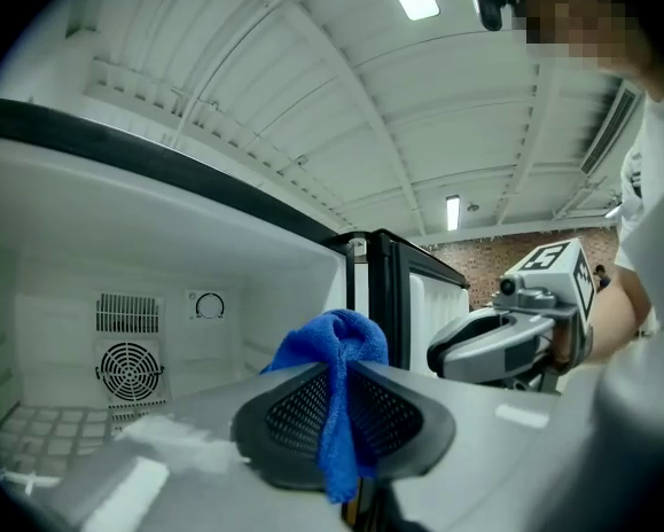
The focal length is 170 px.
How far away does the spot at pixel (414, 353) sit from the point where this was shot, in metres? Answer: around 0.157 m
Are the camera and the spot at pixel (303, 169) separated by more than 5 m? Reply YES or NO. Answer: NO
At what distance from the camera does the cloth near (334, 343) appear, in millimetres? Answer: around 103 mm
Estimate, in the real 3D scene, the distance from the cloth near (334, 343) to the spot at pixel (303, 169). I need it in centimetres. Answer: around 260.3 cm
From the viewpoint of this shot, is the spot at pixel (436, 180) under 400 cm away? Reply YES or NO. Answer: YES
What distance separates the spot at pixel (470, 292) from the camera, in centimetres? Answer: around 307.4 cm
